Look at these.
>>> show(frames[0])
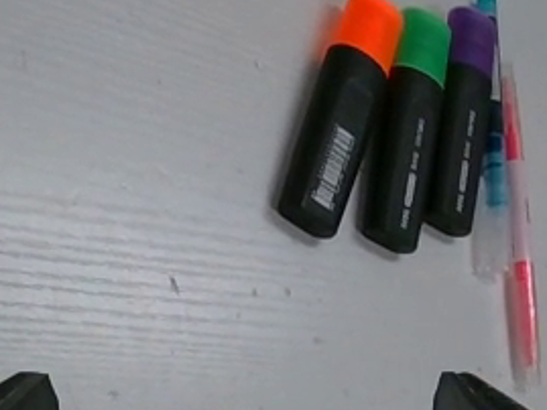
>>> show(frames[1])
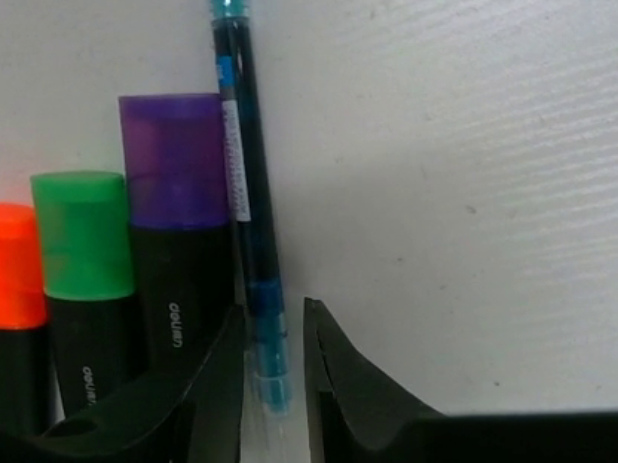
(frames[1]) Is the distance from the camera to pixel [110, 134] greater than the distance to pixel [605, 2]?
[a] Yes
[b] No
[a]
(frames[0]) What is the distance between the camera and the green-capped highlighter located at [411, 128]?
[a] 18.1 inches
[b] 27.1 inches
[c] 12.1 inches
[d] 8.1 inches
[c]
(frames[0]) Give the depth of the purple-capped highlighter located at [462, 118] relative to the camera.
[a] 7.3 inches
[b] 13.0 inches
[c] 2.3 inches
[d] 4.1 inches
[b]
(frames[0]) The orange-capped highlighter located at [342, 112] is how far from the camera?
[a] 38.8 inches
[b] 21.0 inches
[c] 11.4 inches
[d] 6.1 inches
[c]
